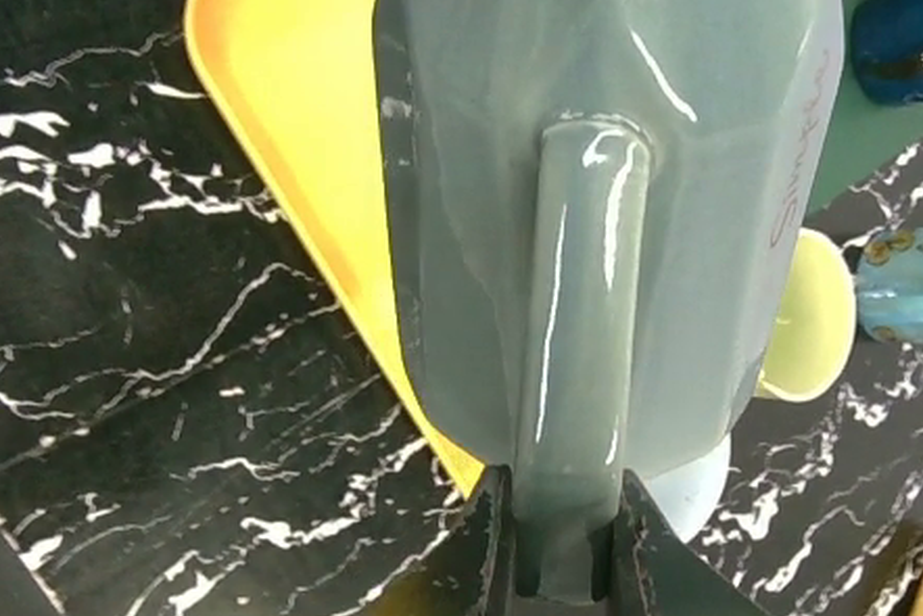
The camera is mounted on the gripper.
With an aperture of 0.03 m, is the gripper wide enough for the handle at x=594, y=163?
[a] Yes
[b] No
[a]

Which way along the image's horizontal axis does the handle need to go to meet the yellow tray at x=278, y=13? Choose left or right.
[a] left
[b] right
[a]

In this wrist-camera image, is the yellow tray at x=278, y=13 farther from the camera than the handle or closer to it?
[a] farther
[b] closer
[a]

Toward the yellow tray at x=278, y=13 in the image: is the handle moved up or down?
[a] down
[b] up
[b]

